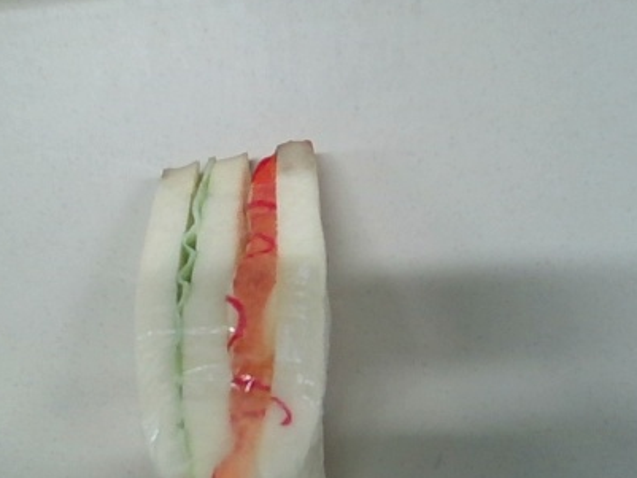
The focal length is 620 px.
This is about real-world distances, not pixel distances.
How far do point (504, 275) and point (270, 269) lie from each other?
0.090 meters

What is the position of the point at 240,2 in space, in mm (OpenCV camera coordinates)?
(-25, -74, 200)

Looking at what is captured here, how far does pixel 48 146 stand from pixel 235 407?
12.1 cm

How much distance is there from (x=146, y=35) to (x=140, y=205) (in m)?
0.054

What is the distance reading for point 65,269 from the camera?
0.207 meters

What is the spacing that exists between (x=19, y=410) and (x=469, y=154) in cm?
17.9

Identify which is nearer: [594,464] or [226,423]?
[226,423]

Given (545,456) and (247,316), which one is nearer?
(247,316)

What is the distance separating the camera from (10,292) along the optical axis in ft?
0.681

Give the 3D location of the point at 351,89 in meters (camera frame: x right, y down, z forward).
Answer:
(0.010, -0.047, 0.202)

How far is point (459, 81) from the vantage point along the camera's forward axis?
201mm

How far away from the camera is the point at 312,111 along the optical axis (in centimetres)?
20.2

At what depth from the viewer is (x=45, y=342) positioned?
0.685ft

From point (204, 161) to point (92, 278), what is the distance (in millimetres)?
56

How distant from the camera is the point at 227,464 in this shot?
12.7 centimetres

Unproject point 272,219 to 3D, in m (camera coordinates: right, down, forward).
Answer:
(-0.013, -0.005, 0.165)

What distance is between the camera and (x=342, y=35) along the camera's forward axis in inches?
7.89

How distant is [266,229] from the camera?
6.44 inches

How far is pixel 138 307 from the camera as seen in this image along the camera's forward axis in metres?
0.149

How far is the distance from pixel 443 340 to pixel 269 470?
0.097 meters
